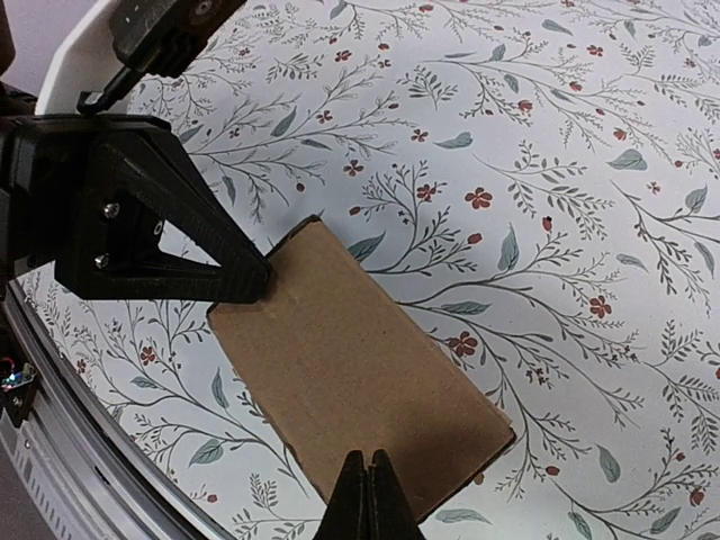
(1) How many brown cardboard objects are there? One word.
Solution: One
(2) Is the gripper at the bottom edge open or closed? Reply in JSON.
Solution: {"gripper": "closed"}
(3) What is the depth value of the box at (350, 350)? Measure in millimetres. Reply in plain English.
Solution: 126 millimeters or so.
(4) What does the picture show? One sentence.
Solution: A black robotic gripper on the left reaches to the corner of a flat brown cardboard object on a white floral surface, with two dark pointed fingertips at the bottom edge.
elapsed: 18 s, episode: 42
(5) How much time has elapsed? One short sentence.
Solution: 18 seconds have elapsed.
